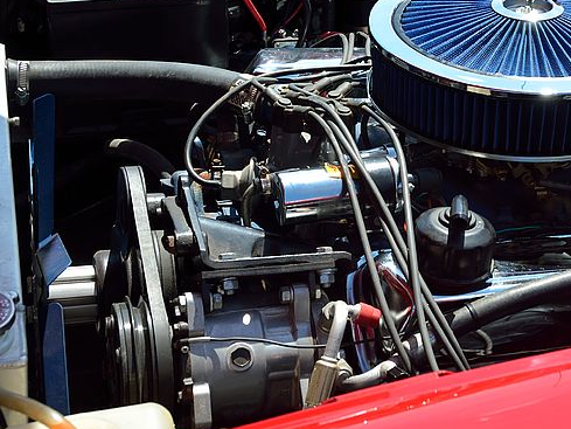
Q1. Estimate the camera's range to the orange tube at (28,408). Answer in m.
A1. 1.297 meters

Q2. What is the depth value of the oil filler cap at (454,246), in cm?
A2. 165.3 centimeters

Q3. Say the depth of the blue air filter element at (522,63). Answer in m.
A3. 1.757 meters

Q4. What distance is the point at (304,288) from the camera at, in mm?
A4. 1666 millimeters

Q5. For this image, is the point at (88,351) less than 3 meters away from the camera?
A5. Yep

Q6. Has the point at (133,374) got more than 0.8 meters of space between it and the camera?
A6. Yep

